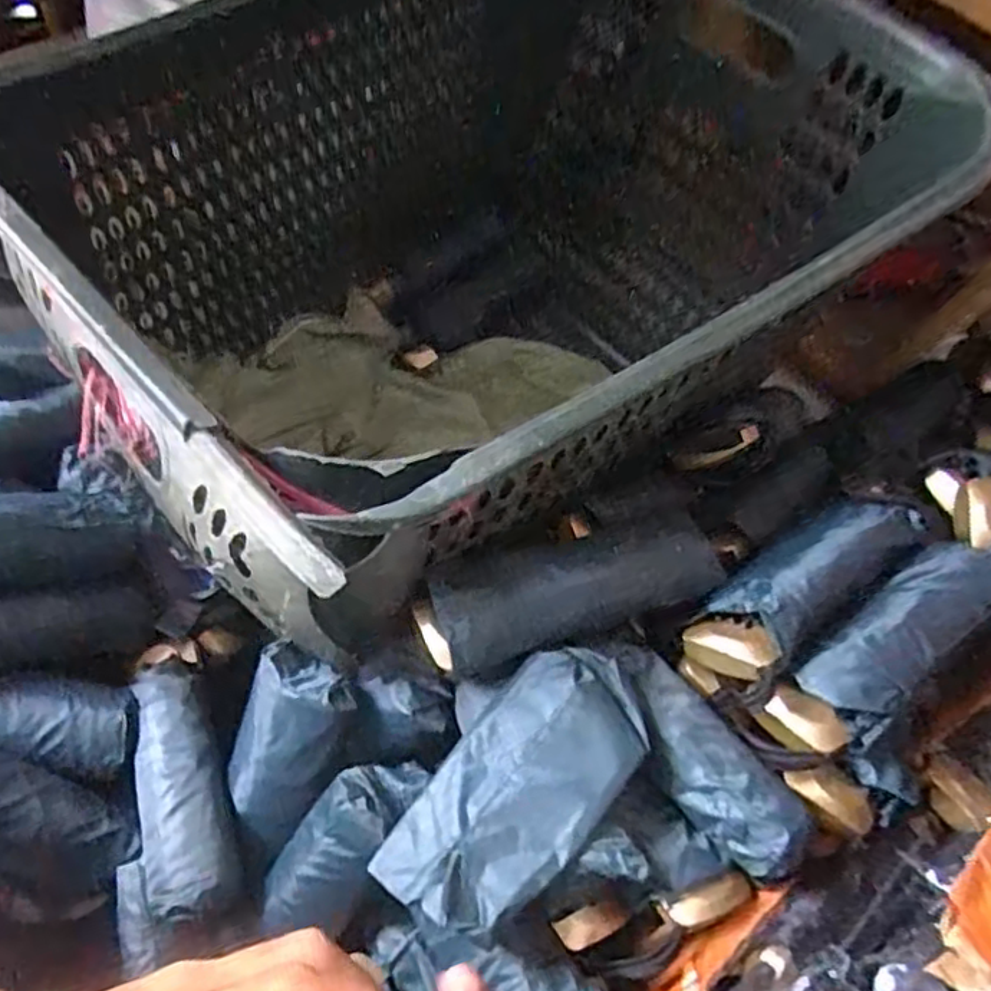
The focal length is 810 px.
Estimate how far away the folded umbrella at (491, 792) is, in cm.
41.8
